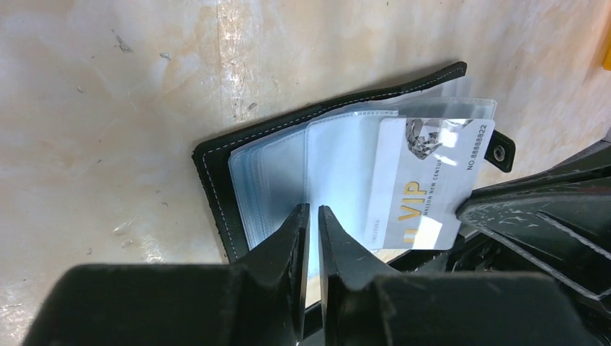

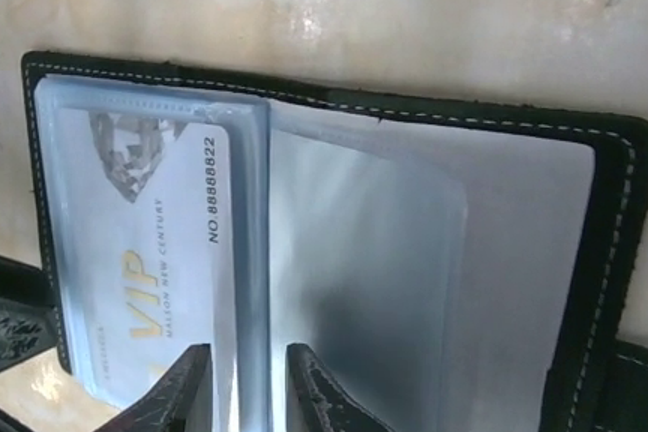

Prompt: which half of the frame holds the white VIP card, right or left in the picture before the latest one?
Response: Right.

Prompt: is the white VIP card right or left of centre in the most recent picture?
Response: Left.

